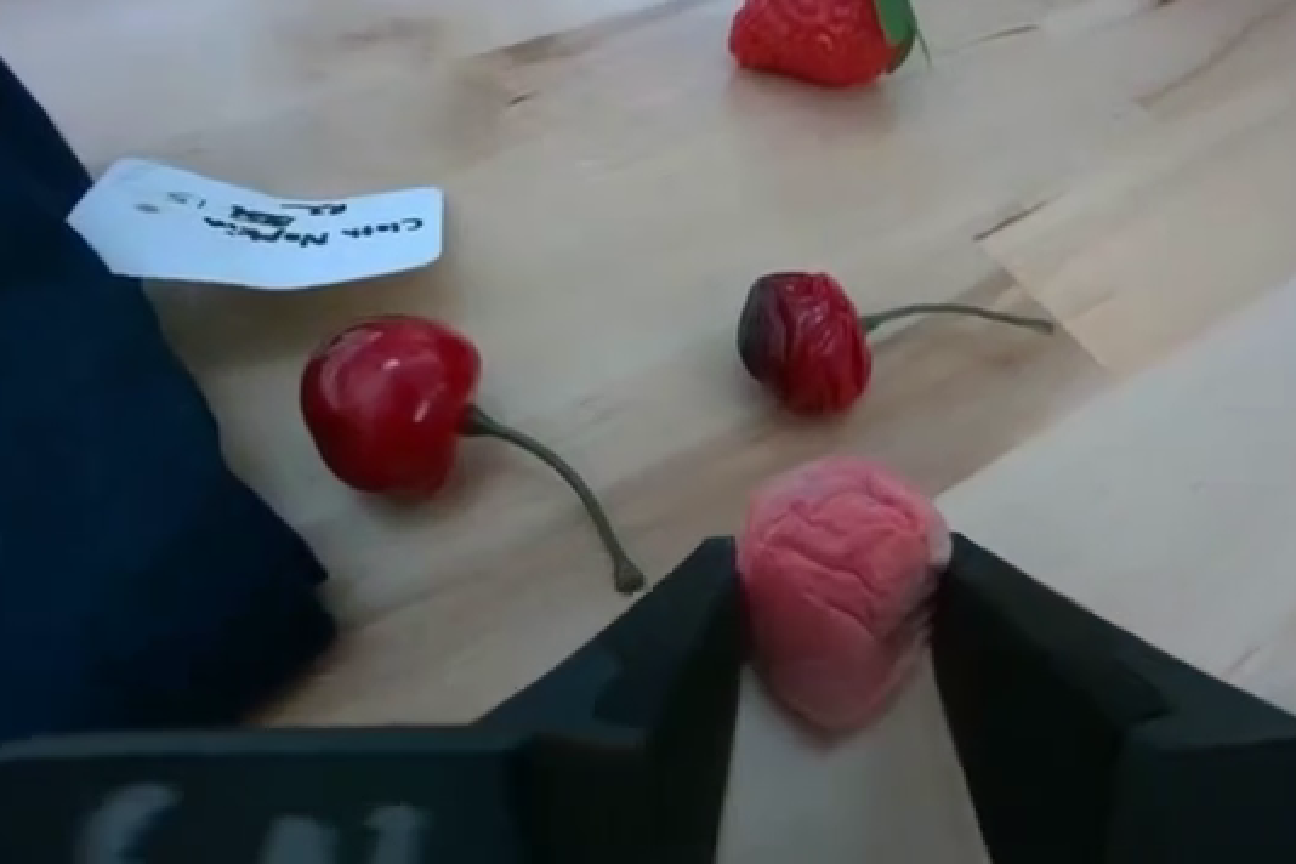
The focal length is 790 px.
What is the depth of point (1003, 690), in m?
0.08
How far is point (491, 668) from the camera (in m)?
0.10
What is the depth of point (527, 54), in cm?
16.7
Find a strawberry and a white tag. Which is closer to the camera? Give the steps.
Strawberry: at (828, 37), depth: about 15.4 cm
White tag: at (185, 229), depth: about 11.6 cm
Compare the depths: 11.6 < 15.4
Answer: white tag
